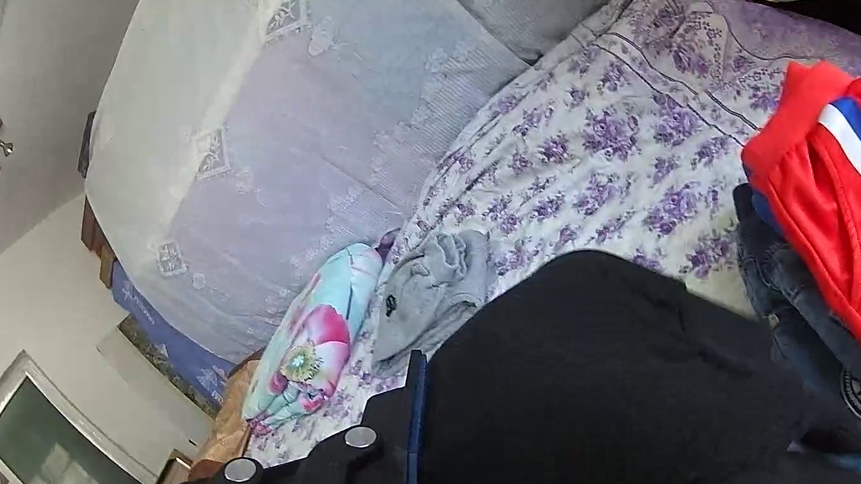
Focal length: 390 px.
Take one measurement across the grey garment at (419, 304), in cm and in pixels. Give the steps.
Real size ≈ 26.5 cm
Edges: (374, 348), (488, 239)
Size in pixels = √((488 - 374)² + (348 - 239)²) = 158 px
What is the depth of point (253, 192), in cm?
95.5
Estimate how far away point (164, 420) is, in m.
1.537
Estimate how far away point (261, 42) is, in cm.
73.7
